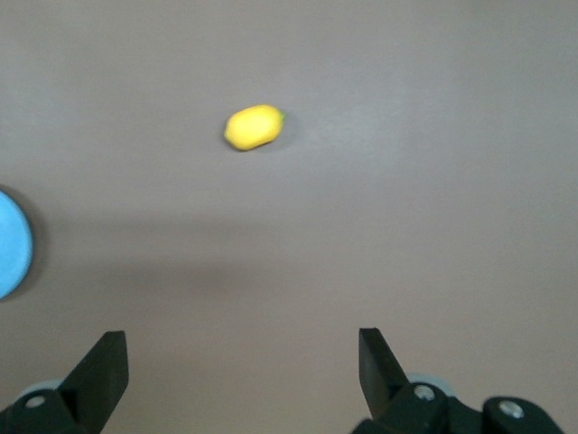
For my lab report, what is the width of the lemon located at (253, 127) (centimetres)? Return JSON. Answer: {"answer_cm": 5.8}
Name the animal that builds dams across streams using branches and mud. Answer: The beaver
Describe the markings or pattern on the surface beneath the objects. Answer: It is plain grey with no printed pattern, just soft shadows and a faint sheen.
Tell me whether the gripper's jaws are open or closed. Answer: Wide open
Okay, and how long is the lemon located at (253, 127) (centimetres)? Return JSON. Answer: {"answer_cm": 9.6}
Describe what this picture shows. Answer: A yellow lemon-like object lies on a plain grey surface, with part of a round blue object at the left edge and two black gripper fingers at the bottom.
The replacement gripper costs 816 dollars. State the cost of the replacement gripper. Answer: The replacement gripper costs 816 dollars.
How far does the camera sit from the lemon located at (253, 127) (centimetres)? Return JSON. Answer: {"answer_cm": 57.0}
